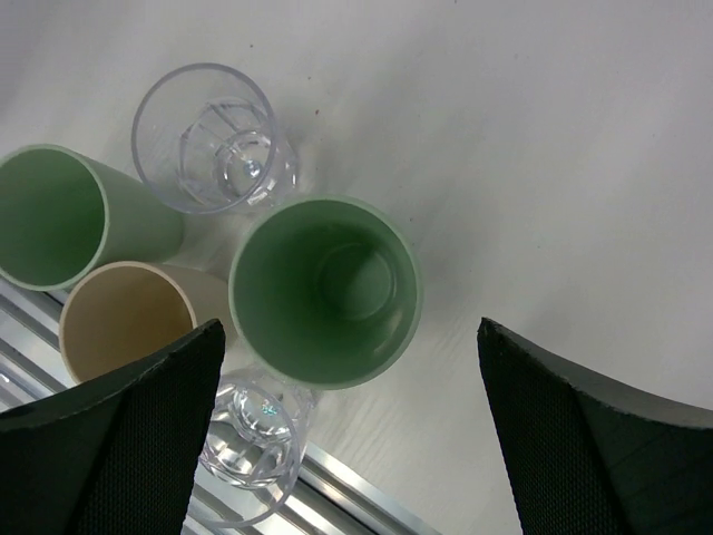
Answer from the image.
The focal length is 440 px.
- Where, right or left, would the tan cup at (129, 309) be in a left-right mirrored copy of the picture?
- right
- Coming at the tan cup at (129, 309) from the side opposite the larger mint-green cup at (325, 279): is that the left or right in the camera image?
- left
